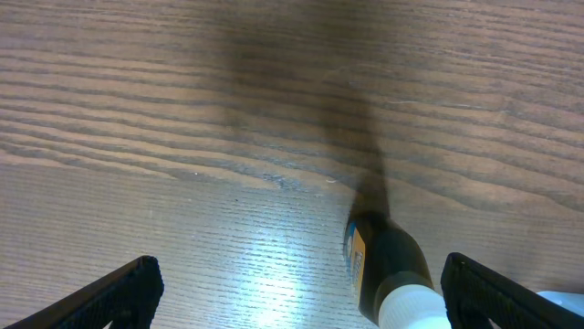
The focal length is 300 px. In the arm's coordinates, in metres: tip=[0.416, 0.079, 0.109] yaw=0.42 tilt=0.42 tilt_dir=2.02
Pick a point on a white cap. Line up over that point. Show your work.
White cap: at (412, 310)
Going straight down, the gripper lands at: (295, 205)
Error right in the picture ≈ 0.045 m
Error up in the picture ≈ -0.020 m
Picture right, in the arm's axes = (cos(yaw), sin(yaw)) = (cos(0.42), sin(0.42)) = (0.913, 0.408)
Picture up, in the arm's axes = (-sin(yaw), cos(yaw)) = (-0.408, 0.913)
Move = error right · picture right + error up · picture up = 0.045 · (0.913, 0.408) + (-0.020) · (-0.408, 0.913) = (0.049, 0.000) m
Target = tip + move = (0.416, 0.079) + (0.049, 0.000) = (0.465, 0.079) m
Length of the move = √(0.049² + 0.000²) = 0.049 m
Already lined up (within 0.02 m)? 0.049 ≥ 0.02, so no
